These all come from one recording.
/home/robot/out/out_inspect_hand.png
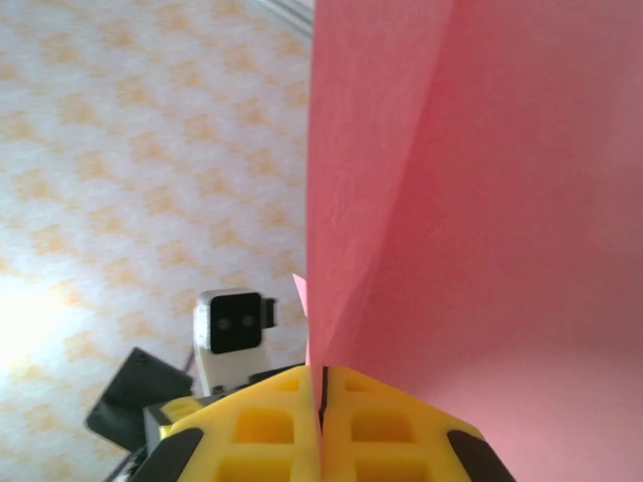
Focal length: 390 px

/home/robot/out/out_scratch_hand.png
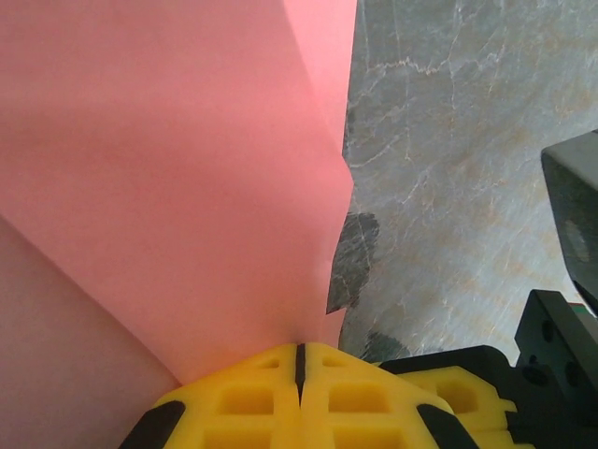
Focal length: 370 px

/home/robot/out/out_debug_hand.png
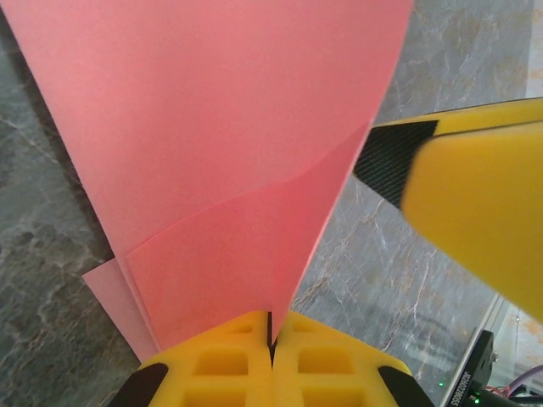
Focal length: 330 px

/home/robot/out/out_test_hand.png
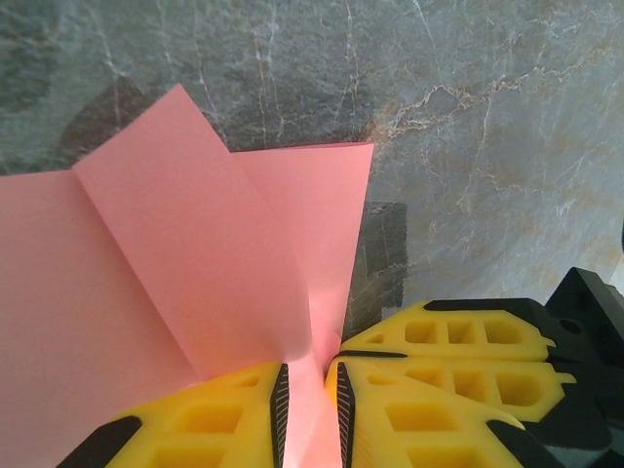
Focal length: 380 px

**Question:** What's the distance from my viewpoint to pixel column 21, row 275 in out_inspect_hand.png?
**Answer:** Approx. 65 cm

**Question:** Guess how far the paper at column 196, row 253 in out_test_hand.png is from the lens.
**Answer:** Approx. 7 cm

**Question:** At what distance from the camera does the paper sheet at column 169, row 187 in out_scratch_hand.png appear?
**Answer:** Approx. 5 cm

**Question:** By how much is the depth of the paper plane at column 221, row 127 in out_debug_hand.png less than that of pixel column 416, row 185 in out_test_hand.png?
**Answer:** 3 cm

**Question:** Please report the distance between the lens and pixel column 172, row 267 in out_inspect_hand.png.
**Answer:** Approx. 70 cm

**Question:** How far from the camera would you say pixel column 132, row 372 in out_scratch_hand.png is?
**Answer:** Approx. 6 cm

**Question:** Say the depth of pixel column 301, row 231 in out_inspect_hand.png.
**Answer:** Approx. 74 cm

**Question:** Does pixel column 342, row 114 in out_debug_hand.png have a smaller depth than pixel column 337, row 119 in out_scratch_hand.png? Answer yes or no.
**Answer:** No

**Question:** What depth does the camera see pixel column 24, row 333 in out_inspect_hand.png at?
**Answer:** Approx. 66 cm

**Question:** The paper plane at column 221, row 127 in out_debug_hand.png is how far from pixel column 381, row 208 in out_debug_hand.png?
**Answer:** Approx. 11 cm

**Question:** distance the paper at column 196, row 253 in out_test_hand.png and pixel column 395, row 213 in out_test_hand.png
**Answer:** Approx. 7 cm

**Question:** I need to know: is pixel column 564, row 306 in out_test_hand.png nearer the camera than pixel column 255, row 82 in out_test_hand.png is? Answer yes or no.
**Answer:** No

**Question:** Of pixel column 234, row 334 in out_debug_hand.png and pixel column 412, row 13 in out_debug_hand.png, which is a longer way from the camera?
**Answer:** Pixel column 412, row 13 in out_debug_hand.png

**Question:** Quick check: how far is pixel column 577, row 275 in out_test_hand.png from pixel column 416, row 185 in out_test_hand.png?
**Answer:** Approx. 7 cm

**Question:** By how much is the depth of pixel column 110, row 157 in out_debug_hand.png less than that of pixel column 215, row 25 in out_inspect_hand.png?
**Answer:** 61 cm

